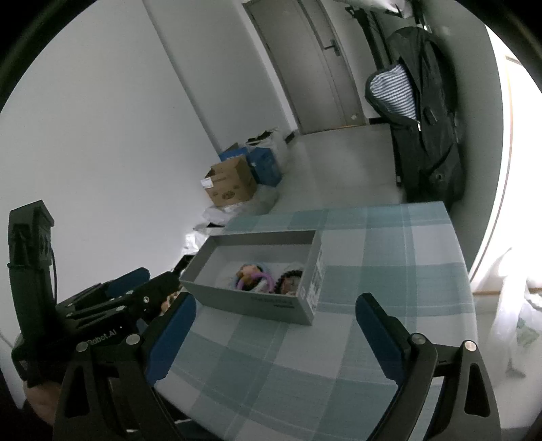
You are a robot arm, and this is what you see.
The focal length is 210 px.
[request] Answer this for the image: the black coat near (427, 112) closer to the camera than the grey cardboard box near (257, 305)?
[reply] No
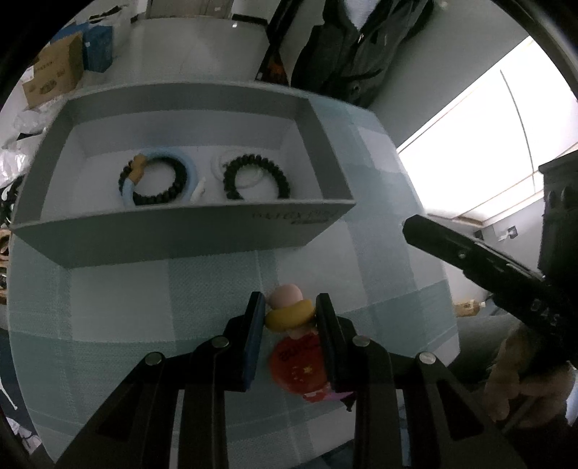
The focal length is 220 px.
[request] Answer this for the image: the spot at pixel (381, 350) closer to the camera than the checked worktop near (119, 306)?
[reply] Yes
